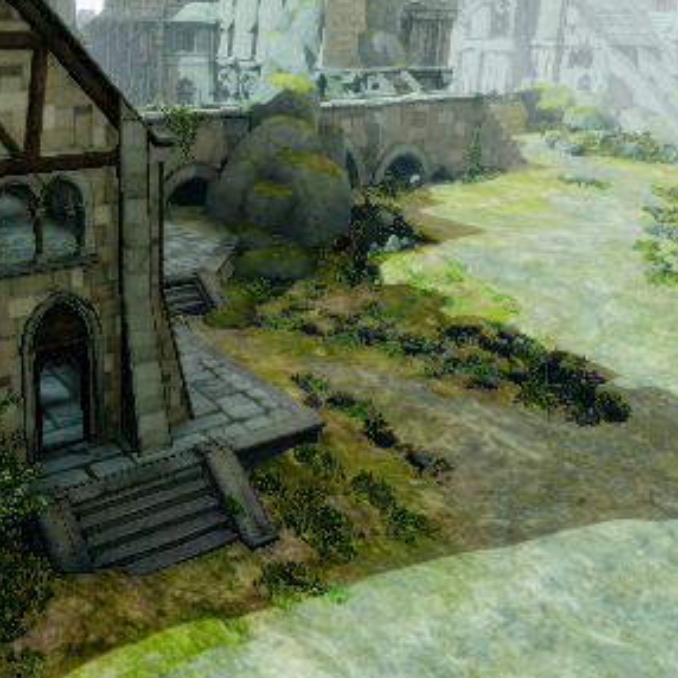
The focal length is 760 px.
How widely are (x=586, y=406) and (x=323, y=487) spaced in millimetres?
8934

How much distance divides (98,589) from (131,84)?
60.8 meters

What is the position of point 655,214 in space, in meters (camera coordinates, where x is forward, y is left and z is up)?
(40.63, -14.93, 6.45)

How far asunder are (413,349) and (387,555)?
10.1 metres

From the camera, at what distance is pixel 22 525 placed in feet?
47.1

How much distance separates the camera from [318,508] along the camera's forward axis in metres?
17.6

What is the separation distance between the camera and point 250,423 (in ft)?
60.4

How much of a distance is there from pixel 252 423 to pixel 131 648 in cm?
643

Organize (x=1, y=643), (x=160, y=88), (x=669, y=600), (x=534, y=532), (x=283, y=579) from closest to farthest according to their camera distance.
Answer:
(x=1, y=643), (x=283, y=579), (x=669, y=600), (x=534, y=532), (x=160, y=88)

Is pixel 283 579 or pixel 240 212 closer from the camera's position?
pixel 283 579

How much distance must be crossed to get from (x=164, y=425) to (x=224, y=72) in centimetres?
5086

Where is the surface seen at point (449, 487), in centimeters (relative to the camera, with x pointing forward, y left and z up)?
(1931, -232, -326)

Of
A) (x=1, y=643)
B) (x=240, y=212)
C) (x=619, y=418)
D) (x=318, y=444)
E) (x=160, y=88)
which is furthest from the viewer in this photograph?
(x=160, y=88)

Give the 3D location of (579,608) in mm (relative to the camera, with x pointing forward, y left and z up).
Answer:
(15997, -4102, -4698)

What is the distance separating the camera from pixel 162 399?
54.9ft

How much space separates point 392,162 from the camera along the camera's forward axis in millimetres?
48423

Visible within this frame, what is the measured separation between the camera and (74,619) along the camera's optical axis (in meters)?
13.3

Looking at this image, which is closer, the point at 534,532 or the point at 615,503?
the point at 534,532

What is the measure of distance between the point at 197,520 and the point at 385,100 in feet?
106

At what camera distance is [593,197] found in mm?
44102

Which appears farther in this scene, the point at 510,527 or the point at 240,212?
the point at 240,212

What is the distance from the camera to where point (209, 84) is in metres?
61.9

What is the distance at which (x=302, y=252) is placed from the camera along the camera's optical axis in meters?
33.0
